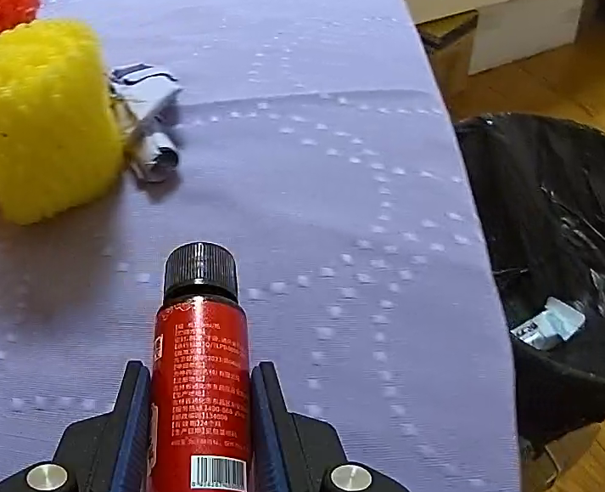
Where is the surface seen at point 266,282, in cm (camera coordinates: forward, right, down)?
(15.6, -1.1, 1.1)

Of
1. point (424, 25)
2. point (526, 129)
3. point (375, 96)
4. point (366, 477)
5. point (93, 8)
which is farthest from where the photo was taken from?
point (424, 25)

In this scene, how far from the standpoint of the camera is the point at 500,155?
0.434 meters

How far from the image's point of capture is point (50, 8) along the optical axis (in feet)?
1.023

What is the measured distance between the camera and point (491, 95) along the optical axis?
1.286 meters

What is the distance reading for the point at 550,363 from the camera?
27.2 cm

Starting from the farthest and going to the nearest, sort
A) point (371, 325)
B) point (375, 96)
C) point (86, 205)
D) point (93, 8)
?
point (93, 8), point (375, 96), point (86, 205), point (371, 325)

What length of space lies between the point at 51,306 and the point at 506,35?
4.751 ft

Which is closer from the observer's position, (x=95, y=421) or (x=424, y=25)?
(x=95, y=421)

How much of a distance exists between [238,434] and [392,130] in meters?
0.138

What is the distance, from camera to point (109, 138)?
16.4 cm

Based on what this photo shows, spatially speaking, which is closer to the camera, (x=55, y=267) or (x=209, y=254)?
(x=209, y=254)

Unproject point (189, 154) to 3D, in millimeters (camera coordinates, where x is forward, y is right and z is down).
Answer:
(196, -43, -35)

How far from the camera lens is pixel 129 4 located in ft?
0.976

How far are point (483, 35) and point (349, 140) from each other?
4.060ft

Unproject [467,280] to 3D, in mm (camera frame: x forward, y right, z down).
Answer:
(154, 51, 10)

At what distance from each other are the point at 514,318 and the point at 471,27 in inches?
37.54

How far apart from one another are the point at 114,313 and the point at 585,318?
38.4 cm

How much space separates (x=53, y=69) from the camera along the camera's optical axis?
0.431 feet

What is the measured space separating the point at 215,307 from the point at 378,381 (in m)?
0.048

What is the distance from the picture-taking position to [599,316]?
1.253 ft

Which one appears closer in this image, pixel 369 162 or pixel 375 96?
pixel 369 162

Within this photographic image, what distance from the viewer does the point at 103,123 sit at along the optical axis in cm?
15.9
